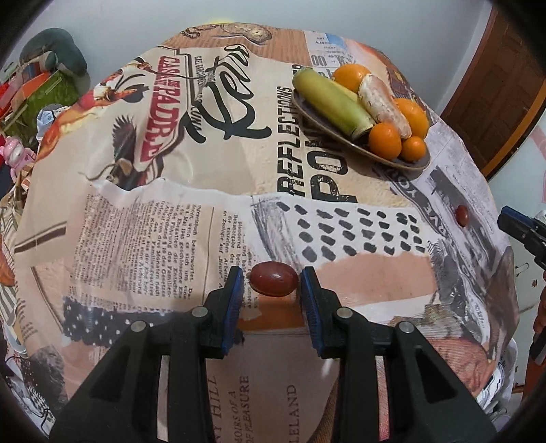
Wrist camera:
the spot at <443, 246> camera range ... 156 mm
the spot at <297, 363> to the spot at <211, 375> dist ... 48 mm
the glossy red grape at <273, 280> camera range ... 113 mm
